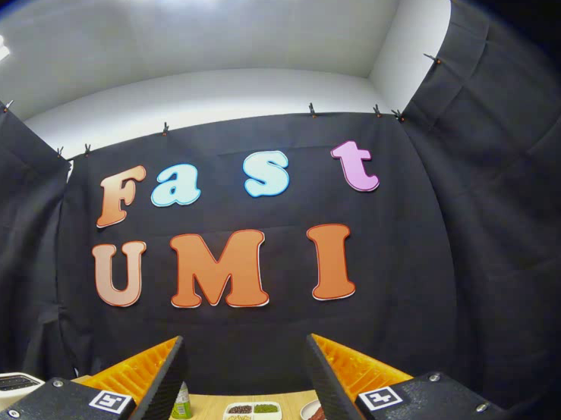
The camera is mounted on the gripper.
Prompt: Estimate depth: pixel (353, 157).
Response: 44.2 inches

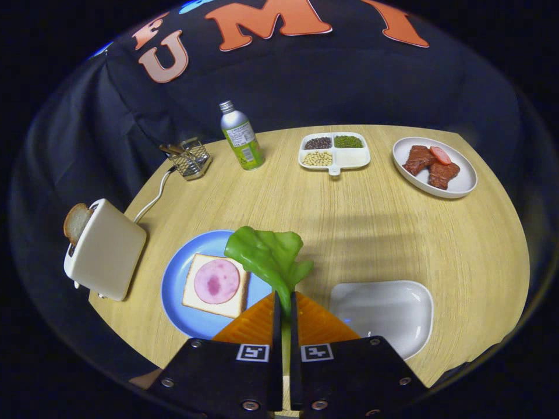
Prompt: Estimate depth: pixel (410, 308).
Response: 6.5 inches

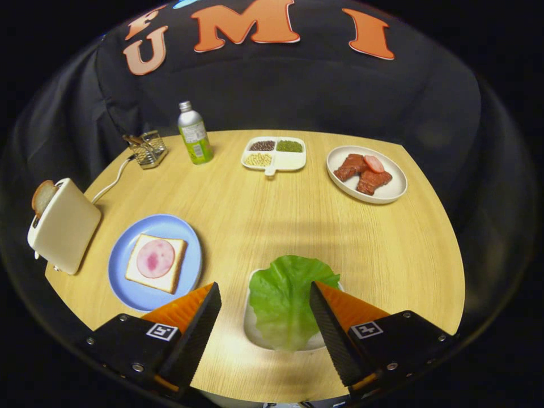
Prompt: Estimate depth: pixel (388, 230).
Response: 11.9 inches

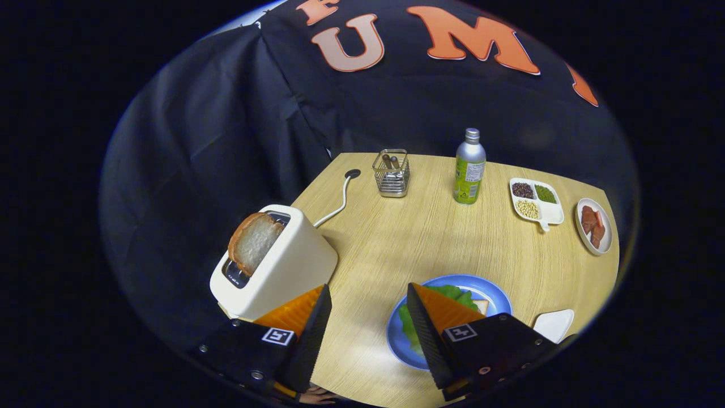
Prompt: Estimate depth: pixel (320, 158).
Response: 39.4 inches

